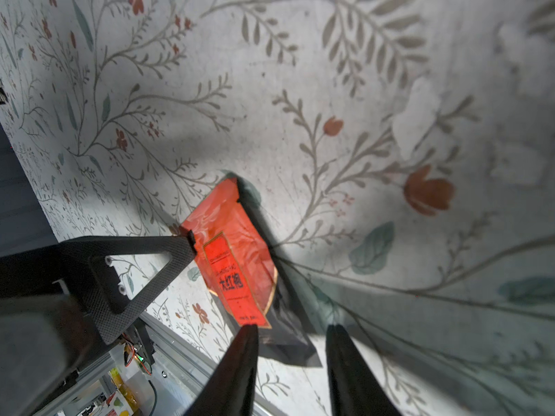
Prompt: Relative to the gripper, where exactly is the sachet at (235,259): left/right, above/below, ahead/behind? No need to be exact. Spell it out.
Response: Three centimetres left, one centimetre up and three centimetres forward.

